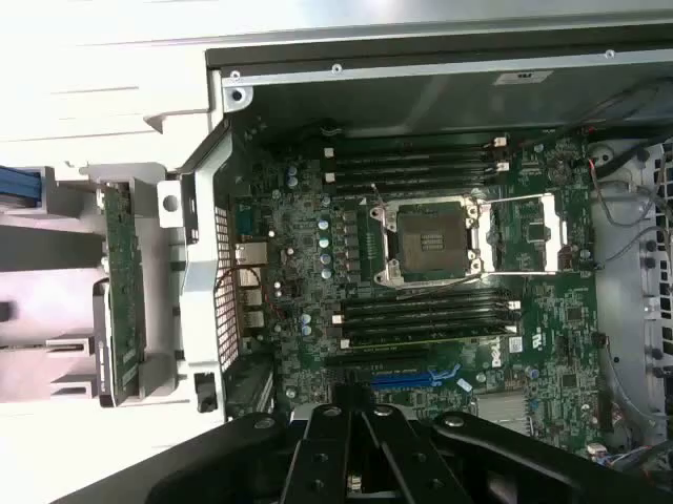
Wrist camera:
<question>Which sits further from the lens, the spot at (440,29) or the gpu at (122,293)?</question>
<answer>gpu at (122,293)</answer>
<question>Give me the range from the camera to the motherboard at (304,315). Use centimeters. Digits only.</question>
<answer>34.4</answer>
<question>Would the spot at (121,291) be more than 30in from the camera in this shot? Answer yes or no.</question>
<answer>No</answer>
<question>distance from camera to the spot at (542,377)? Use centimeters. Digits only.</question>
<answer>35.9</answer>
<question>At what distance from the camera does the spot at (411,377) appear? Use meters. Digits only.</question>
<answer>0.352</answer>
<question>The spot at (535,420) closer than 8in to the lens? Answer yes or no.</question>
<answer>No</answer>
